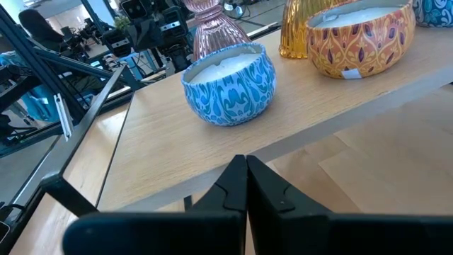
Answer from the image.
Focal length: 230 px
In reality, the blue cup at (227, 100) is 5.6 centimeters wide.
Seen from the camera, the blue cup at (227, 100) lies at a depth of 13.1 centimeters.
